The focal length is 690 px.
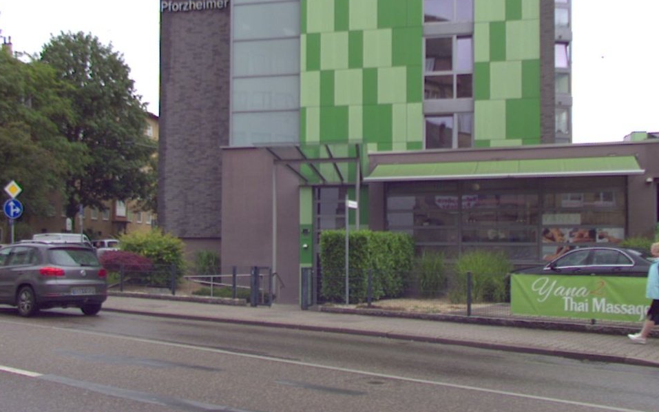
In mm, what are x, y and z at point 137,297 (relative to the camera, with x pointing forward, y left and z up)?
(20621, 5850, -2722)

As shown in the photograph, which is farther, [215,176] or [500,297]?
[215,176]

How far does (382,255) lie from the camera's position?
60.1 feet

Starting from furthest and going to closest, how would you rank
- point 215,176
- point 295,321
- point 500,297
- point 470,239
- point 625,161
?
point 215,176 → point 470,239 → point 625,161 → point 500,297 → point 295,321

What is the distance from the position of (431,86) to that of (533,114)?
5.59m

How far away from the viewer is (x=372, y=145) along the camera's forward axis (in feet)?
78.2

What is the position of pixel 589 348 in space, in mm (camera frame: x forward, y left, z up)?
(10995, -4108, -2202)

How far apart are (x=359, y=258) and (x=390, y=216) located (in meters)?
4.64

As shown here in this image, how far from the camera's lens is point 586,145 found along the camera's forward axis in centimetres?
1976

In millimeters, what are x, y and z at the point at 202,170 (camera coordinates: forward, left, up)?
(27031, 5015, 1369)

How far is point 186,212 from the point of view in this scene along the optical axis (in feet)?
88.9

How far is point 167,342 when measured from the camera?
37.7ft

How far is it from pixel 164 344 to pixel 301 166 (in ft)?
34.7

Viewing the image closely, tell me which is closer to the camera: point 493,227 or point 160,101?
point 493,227

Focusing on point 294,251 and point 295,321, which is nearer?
point 295,321

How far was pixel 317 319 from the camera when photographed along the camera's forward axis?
50.6 ft

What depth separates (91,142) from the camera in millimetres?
61070

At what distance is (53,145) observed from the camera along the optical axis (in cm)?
5346

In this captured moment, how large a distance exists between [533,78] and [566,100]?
20.4 ft

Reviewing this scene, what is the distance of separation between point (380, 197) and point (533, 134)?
5649mm

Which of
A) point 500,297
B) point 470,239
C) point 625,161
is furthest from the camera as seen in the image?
point 470,239

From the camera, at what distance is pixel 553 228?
2015 centimetres

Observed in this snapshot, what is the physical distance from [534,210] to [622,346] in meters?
9.33
